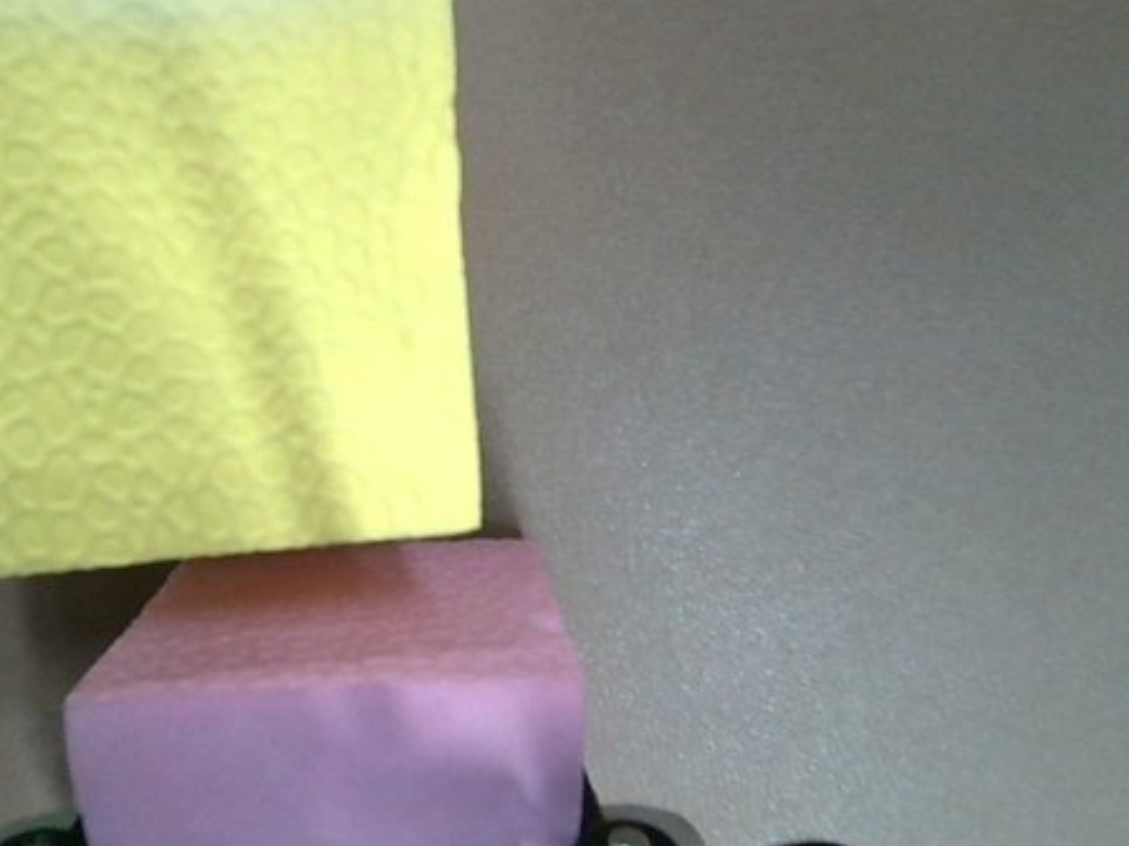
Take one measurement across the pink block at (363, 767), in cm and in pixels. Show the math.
Real span ≈ 5.8 cm
Edges: (71, 767), (579, 767)
Span in pixels = 579 − 71 = 508 px
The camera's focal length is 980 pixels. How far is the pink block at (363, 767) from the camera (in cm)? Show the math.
Distance from the camera = focal length × real span / span in pixels = 980 × 5.8 / 508 = 11.2 cm
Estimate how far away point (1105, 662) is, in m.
0.179
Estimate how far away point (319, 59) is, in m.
0.100
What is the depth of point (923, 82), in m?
0.167
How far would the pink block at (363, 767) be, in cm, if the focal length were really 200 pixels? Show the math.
Distance from the camera = focal length × real span / span in pixels = 200 × 5.8 / 508 = 2.3 cm
